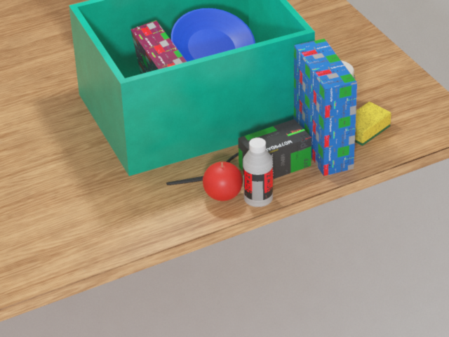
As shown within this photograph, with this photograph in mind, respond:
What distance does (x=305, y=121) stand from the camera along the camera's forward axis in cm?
270.2

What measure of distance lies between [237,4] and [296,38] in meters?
0.299

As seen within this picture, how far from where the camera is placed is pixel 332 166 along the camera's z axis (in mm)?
2666

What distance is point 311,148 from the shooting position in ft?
8.867

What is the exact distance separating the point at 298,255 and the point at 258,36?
0.721m

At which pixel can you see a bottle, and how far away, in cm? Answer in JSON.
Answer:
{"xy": [257, 174], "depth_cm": 255.8}

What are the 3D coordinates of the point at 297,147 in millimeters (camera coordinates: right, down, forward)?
(141, -41, 2651)

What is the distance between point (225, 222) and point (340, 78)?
34.1 centimetres

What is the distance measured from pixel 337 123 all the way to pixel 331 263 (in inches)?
34.42

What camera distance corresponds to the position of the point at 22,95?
291.0 centimetres

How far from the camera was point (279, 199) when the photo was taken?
2624 millimetres

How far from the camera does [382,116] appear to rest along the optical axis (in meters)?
2.758

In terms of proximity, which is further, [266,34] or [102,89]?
[266,34]

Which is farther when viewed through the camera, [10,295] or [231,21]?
[231,21]

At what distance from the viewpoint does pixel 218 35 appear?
2.821 meters

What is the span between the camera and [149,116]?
2.625 m

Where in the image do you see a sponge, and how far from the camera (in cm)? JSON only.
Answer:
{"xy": [370, 122], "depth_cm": 274.4}

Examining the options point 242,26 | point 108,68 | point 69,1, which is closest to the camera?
point 108,68

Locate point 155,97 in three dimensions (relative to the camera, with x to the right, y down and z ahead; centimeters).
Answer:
(-13.0, -13.4, 260.3)
